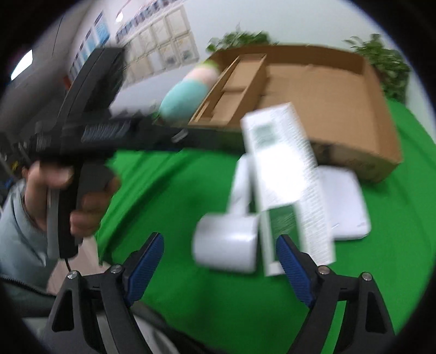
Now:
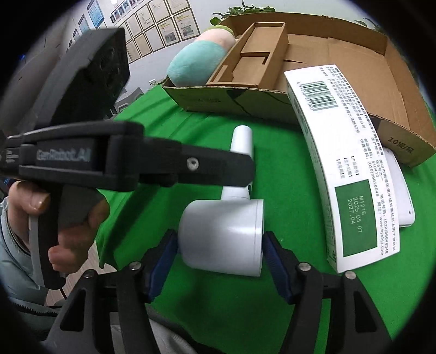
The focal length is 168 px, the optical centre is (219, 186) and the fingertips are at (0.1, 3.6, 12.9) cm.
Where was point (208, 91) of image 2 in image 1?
[189, 130]
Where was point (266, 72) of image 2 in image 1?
[237, 111]
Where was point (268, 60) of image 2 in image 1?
[241, 98]
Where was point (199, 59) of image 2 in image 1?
[185, 98]
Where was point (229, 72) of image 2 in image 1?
[210, 110]
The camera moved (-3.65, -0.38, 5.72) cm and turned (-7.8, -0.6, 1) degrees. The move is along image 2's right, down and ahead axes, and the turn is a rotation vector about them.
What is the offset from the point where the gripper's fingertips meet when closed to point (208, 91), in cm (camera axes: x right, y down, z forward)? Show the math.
Same point in image 1: (189, 130)
Lens distortion: large, but it mostly cancels out here
Corrected for the turn = (189, 130) rotated by (7.8, 0.6, -1) degrees = (188, 104)
Disparity in x = 188 − 208 = -20 px
Pixels from centre = 188 − 219 = -31 px
Depth = (focal length × move right − pixels from centre × move ahead) ÷ disparity = (168 × (-3.65) − (-31) × 5.72) ÷ (-20) = (-613.2 − (-177.32)) ÷ (-20) = -435.88 ÷ (-20) = 21.8 cm
Right of the camera ≈ -1.5 cm
Down from the camera ≈ -14.0 cm
From the fingertips = (right, down, depth) − fingertips = (-1.5, -14.0, 21.8) − (0.1, 3.6, 12.9) = (-1.6, -17.6, 8.9) cm
Between the fingers? no
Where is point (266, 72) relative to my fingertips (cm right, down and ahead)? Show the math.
Same point in image 1: (237, 111)
Lens distortion: too large to triangulate
Estimated depth ≈ 19.7 cm
Right of the camera ≈ 7.0 cm
Down from the camera ≈ -16.9 cm
From the fingertips = (right, down, depth) − fingertips = (7.0, -16.9, 19.7) − (0.1, 3.6, 12.9) = (6.9, -20.5, 6.8) cm
Between the fingers? no
